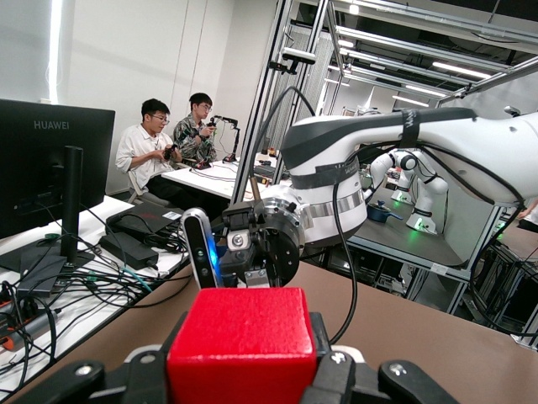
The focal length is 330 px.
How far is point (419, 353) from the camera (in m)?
0.940
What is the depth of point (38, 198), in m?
0.828
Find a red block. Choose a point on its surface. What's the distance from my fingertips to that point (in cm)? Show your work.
Where the fingertips would meet: at (251, 328), depth: about 16.4 cm
Red block: at (244, 348), depth: about 10.9 cm
Forward = object depth - fingertip depth = 10.9 - 16.4 = -5.5 cm
Right of the fingertips: about 0.1 cm
Down from the fingertips: about -1.4 cm
Total distance = sqrt(forward^2 + right^2 + down^2) = sqrt((-5.5)^2 + 0.1^2 + (-1.4)^2) = 5.7 cm
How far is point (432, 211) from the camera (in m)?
2.432
